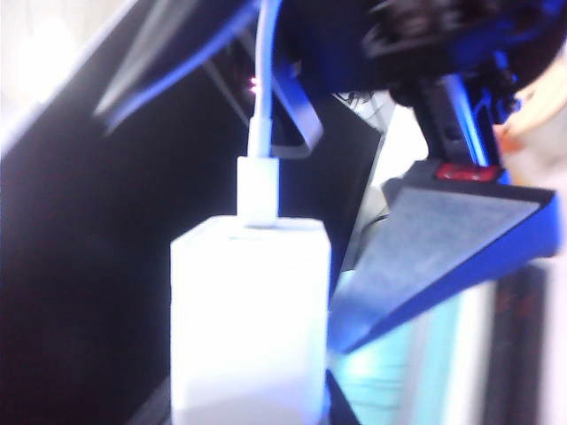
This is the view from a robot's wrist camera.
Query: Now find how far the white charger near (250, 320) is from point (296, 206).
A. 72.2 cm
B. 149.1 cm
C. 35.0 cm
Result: C
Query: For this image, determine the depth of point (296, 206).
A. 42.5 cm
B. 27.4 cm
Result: A
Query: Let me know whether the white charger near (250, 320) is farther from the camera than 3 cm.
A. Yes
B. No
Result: A
